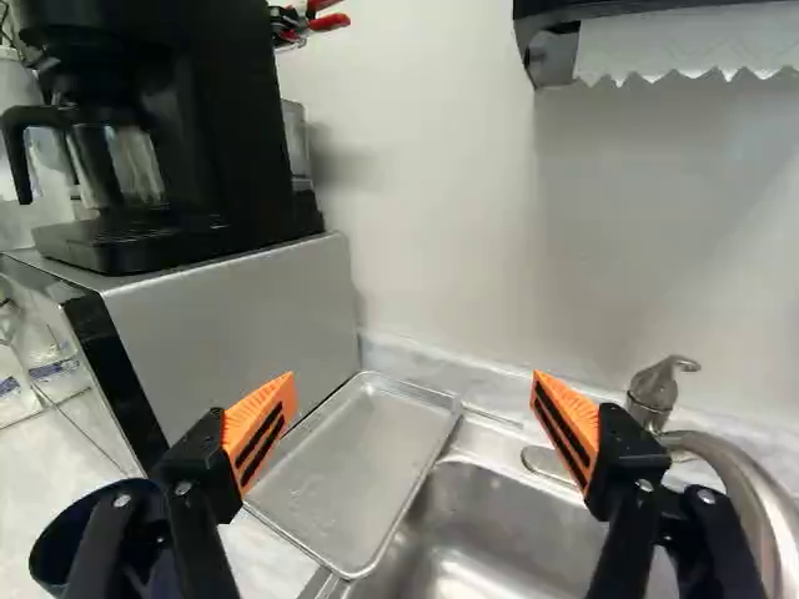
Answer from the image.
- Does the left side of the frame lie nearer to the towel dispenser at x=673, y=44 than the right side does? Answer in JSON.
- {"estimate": "no"}
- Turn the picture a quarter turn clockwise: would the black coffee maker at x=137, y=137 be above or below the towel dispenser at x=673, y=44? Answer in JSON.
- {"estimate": "above"}
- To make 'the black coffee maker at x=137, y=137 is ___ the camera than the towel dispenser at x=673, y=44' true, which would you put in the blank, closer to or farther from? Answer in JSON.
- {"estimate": "farther from"}
